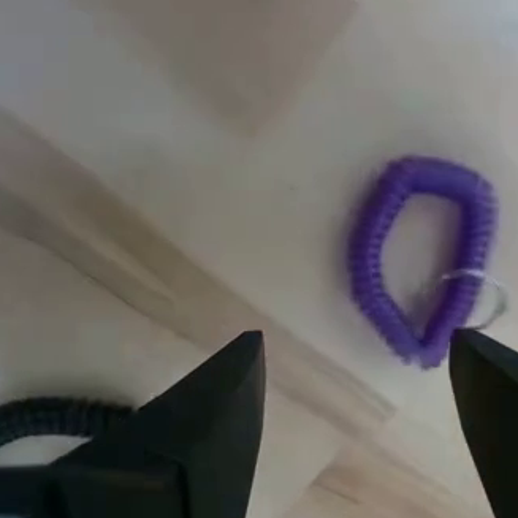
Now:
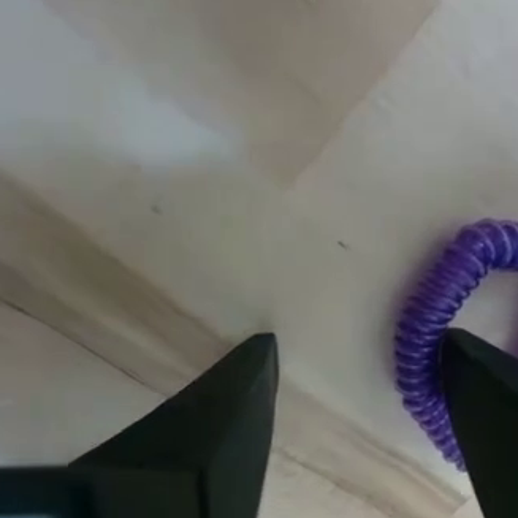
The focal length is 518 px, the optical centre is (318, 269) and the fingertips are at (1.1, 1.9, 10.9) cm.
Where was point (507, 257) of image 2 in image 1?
[426, 185]
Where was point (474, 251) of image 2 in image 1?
[401, 180]
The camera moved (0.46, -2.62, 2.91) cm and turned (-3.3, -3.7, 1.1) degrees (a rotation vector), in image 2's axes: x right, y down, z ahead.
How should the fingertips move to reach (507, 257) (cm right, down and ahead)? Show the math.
Same point in image 1: (426, 185)
Lens distortion: small
Corrected for the turn = (426, 185) rotated by (3.3, 3.7, -1.1) degrees = (461, 150)
Shift in y = 150 − 257 = -107 px
Pixels from centre = 150 − 269 = -119 px
Depth = (focal length × move down − pixels from centre × move ahead) ÷ shift = (518 × (-2.62) − (-119) × 2.91) ÷ (-107) = (-1357.16 − (-346.29)) ÷ (-107) = -1010.87 ÷ (-107) = 9.4 cm
Right of the camera = (x − centre x) × depth ÷ focal length = (507 − 318) × 9.4 ÷ 518 = 3.4 cm
Down from the camera = (y − centre y) × depth ÷ focal length = (257 − 269) × 9.4 ÷ 518 = -0.2 cm
Offset = (right, down, depth) − fingertips = (3.4, -0.2, 9.4) − (1.1, 1.9, 10.9) = (2.3, -2.1, -1.5) cm
Between the fingers? no
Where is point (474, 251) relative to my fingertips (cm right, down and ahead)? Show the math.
Same point in image 1: (401, 180)
Lens distortion: small
Corrected for the turn = (401, 180) rotated by (3.3, 3.7, -1.1) degrees = (435, 146)
Shift in y = 146 − 251 = -105 px
Pixels from centre = 146 − 269 = -123 px
Depth = (focal length × move down − pixels from centre × move ahead) ÷ shift = (518 × (-2.62) − (-123) × 2.91) ÷ (-105) = (-1357.16 − (-357.93)) ÷ (-105) = -999.23 ÷ (-105) = 9.5 cm
Right of the camera = (x − centre x) × depth ÷ focal length = (474 − 318) × 9.5 ÷ 518 = 2.9 cm
Down from the camera = (y − centre y) × depth ÷ focal length = (251 − 269) × 9.5 ÷ 518 = -0.3 cm
Offset = (right, down, depth) − fingertips = (2.9, -0.3, 9.5) − (1.1, 1.9, 10.9) = (1.8, -2.2, -1.4) cm
Between the fingers? no
